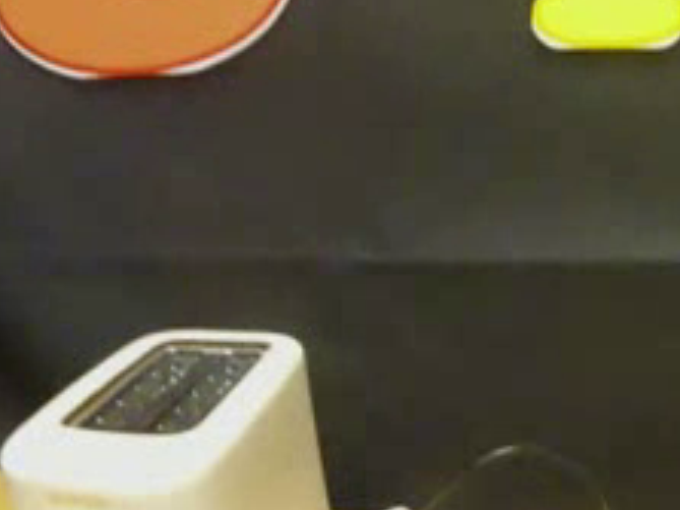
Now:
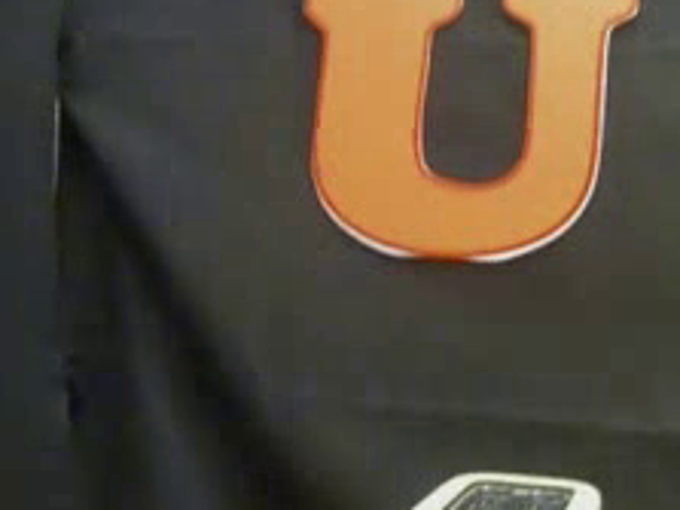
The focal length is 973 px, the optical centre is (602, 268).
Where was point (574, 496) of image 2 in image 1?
[269, 354]
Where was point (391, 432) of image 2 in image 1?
[85, 285]
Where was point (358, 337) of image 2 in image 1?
[43, 178]
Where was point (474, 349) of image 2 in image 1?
[171, 179]
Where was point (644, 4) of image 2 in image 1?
out of view
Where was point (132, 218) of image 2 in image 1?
out of view
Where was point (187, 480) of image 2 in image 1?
out of view
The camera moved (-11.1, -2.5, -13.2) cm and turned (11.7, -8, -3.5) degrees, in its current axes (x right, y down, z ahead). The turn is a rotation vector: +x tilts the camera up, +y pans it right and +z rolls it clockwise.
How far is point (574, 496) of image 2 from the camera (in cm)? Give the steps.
Match in image 1: (269, 354)
Lens distortion: too large to triangulate
Estimated depth ≈ 69.0 cm
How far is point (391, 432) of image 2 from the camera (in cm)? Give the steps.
Match in image 1: (85, 285)
Lens distortion: too large to triangulate
Estimated depth ≈ 86.0 cm
